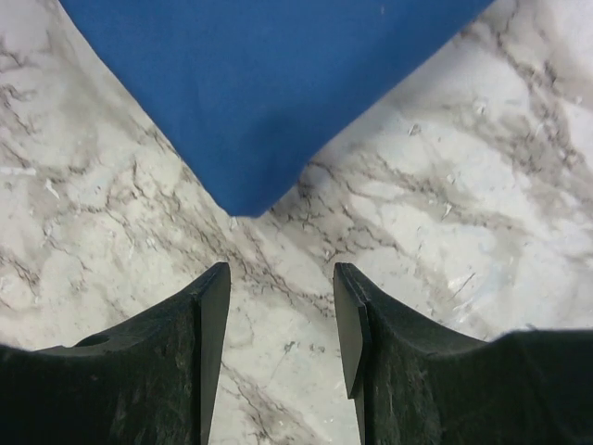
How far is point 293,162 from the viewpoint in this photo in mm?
185

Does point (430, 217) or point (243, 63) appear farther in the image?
point (430, 217)

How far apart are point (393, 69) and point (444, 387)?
0.519 ft

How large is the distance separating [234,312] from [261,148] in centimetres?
14.3

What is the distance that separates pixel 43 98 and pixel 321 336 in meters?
0.290

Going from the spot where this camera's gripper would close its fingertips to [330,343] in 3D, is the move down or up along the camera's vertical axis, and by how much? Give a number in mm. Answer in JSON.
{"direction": "down", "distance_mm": 67}

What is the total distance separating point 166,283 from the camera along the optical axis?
0.279 m

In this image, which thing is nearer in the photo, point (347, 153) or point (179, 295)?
point (179, 295)

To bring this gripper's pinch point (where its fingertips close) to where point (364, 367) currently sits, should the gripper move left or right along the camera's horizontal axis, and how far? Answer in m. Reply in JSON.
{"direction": "right", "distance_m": 0.024}

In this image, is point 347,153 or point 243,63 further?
point 347,153

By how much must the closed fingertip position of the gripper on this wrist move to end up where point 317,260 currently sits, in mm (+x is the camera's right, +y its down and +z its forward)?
(20, 7, 112)

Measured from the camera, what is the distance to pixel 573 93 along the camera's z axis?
0.234m

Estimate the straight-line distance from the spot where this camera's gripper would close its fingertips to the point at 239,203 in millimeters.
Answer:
53

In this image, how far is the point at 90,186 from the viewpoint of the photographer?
0.287m

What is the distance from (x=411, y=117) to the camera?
250mm

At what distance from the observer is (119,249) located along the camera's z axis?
0.285 m

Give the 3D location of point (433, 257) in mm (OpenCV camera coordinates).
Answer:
(92, 23, 249)

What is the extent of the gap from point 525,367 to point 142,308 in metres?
0.292

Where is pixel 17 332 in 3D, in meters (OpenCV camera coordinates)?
(-0.234, 0.090, 0.300)

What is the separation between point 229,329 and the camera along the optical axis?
0.273 m

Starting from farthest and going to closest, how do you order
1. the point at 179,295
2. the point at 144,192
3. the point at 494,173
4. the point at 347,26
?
the point at 144,192 → the point at 494,173 → the point at 347,26 → the point at 179,295

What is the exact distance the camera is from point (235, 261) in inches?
10.65

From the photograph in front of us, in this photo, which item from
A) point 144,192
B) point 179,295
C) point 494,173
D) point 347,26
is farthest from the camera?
point 144,192

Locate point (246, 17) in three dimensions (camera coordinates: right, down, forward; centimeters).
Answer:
(-2.4, -9.5, 16.6)

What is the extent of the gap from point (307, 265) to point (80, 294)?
186mm

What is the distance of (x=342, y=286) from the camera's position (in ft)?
0.410

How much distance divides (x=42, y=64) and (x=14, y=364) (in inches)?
13.40
